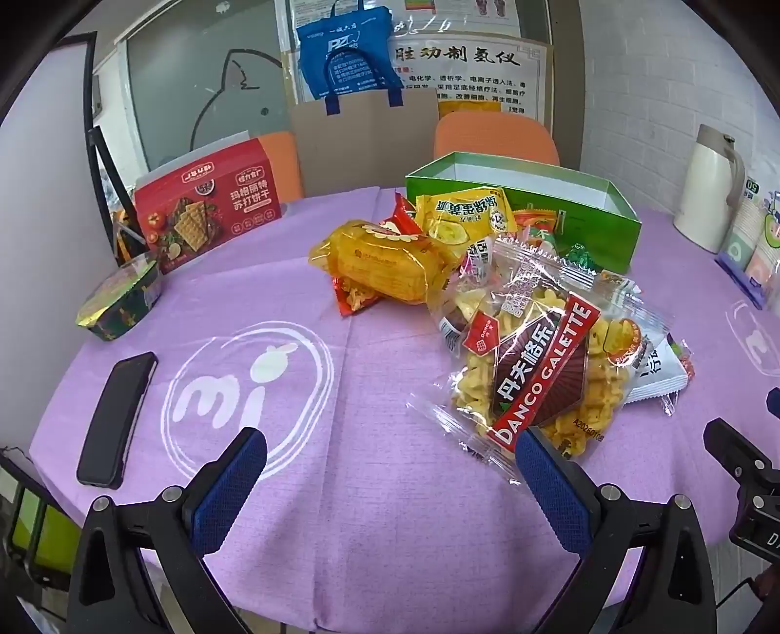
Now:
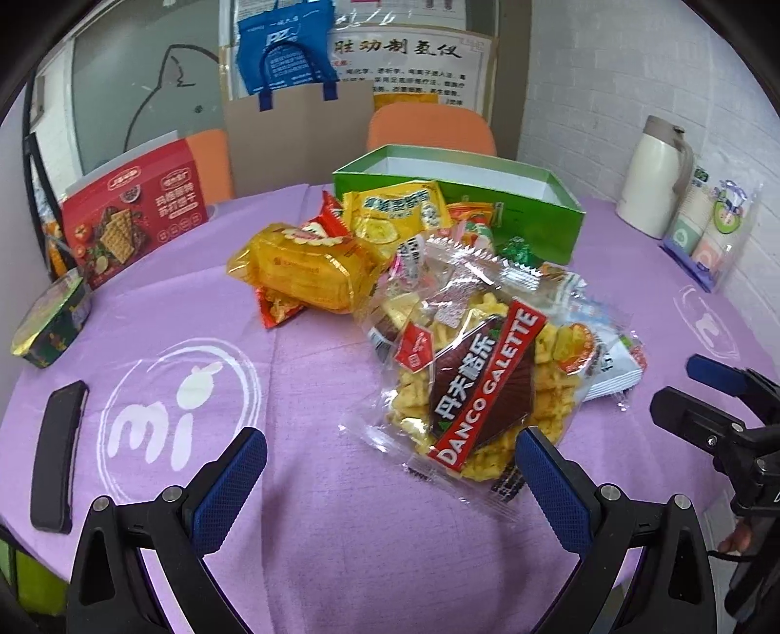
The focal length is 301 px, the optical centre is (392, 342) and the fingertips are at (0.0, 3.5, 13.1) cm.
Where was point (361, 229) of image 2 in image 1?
[433, 230]
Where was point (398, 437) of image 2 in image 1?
[460, 418]
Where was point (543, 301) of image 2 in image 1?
[599, 300]
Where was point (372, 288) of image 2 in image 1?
[444, 283]
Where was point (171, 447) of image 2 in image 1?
[240, 416]
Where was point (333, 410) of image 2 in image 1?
[402, 392]
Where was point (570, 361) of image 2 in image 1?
[619, 353]
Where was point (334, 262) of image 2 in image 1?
[411, 256]
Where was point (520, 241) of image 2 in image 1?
[581, 248]
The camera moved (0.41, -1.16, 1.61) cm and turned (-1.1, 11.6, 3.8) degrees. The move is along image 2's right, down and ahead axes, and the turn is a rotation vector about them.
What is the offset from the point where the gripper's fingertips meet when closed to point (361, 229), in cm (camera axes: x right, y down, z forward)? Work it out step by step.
Match in image 1: (433, 230)
Lens distortion: small
With the camera's turn undone = (433, 230) rotated by (1.1, -11.6, -3.8) degrees = (364, 223)
Shift in y = 223 - 229 = -6 px, too small to triangulate
Depth ~ 24.3 cm
Right of the camera ~ -2.6 cm
Down from the camera ~ -9.7 cm
From the fingertips = (right, down, depth) - fingertips = (-2.6, -9.7, 24.3) - (0.0, 3.5, 13.1) = (-2.6, -13.2, 11.2) cm
Between the fingers? no
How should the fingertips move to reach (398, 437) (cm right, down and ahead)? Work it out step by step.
Match in image 1: (460, 418)
Lens distortion: small
With the camera's turn undone = (460, 418) rotated by (1.1, -11.6, -3.8) degrees = (402, 407)
Shift in y = 407 - 437 = -30 px
Pixels from centre = 407 - 342 = 65 px
Depth = (focal length * move down - pixels from centre * move ahead) / shift = (301 * (-1.16) - 65 * 1.61) / (-30) = (-349.16 - 104.65) / (-30) = -453.81 / (-30) = 15.1 cm
Right of the camera = (x - centre x) * depth / focal length = (398 - 392) * 15.1 / 301 = 0.3 cm
Down from the camera = (y - centre y) * depth / focal length = (437 - 342) * 15.1 / 301 = 4.8 cm
From the fingertips = (right, down, depth) - fingertips = (0.3, 4.8, 15.1) - (0.0, 3.5, 13.1) = (0.3, 1.3, 2.0) cm
Between the fingers? no
